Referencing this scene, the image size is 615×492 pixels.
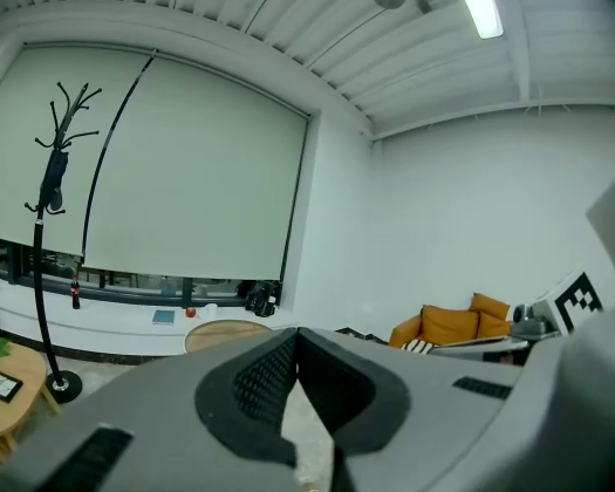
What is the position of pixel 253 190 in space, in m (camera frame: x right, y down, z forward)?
(-0.485, -0.505, 1.520)

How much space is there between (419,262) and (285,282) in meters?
1.470

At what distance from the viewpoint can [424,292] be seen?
66.97 inches

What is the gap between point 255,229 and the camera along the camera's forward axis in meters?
1.579

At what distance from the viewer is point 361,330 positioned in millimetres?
2172

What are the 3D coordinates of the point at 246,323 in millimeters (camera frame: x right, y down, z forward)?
(-442, 575, 1199)

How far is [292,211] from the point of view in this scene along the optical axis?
181.0 centimetres

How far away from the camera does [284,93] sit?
1.479m

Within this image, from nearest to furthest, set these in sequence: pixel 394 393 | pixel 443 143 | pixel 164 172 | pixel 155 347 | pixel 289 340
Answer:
1. pixel 394 393
2. pixel 289 340
3. pixel 155 347
4. pixel 164 172
5. pixel 443 143

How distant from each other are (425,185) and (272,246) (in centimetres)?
184.0

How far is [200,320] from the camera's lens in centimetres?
115.6

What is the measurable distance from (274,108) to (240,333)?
6.900ft

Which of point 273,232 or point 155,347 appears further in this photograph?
point 273,232

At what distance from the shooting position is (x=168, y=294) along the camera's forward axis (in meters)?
1.337

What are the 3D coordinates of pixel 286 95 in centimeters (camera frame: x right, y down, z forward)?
(-20.3, -157.6, 151.2)

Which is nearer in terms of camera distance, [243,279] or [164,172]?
[164,172]

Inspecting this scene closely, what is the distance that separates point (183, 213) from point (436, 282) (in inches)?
95.15

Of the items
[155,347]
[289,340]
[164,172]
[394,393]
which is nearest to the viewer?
[394,393]

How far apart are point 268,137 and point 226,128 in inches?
16.50

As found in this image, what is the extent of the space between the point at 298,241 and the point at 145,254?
50.76 inches

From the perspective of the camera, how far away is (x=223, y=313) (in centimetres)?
137.2

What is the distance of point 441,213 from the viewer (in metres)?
1.644

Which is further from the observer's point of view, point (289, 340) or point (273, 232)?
point (273, 232)
